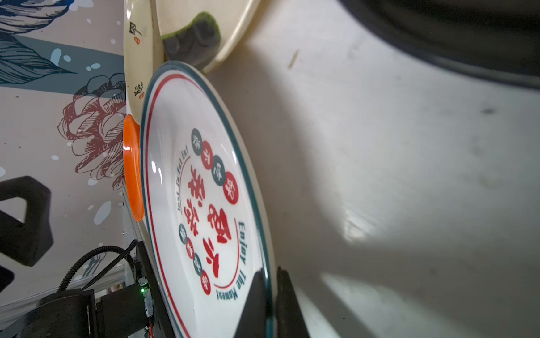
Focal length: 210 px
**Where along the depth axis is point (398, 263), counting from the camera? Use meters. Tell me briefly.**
Estimated at 0.066m.

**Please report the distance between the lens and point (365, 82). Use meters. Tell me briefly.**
0.065m or so.

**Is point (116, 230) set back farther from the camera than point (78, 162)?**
Yes

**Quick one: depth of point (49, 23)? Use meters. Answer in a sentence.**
The depth is 0.364m.

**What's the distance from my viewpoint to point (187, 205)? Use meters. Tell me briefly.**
Maybe 0.177m.

